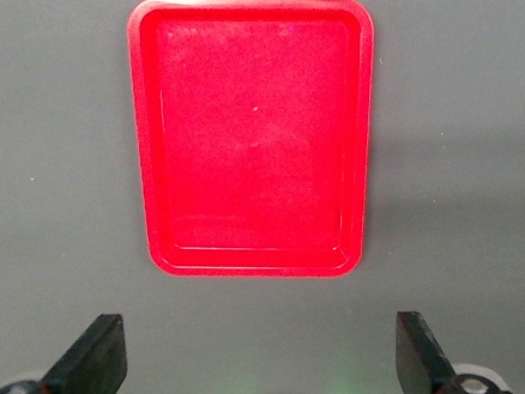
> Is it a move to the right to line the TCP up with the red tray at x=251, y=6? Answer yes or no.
No
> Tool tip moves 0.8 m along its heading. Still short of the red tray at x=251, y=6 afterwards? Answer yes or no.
No
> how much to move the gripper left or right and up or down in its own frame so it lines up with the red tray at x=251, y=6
Left by 0.033 m, up by 0.205 m
